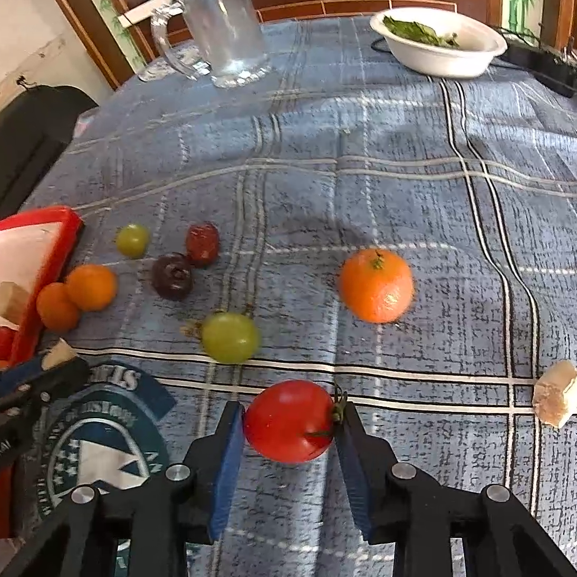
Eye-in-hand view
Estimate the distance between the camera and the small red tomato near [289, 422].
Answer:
In camera coordinates, the small red tomato near [289, 422] has a depth of 4.1 in.
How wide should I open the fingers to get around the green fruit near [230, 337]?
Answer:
The true width of the green fruit near [230, 337] is 1.1 in.
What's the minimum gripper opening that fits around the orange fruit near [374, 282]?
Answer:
The orange fruit near [374, 282] has a width of 1.4 in.
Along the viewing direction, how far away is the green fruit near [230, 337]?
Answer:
The green fruit near [230, 337] lies at roughly 6.0 in from the camera.
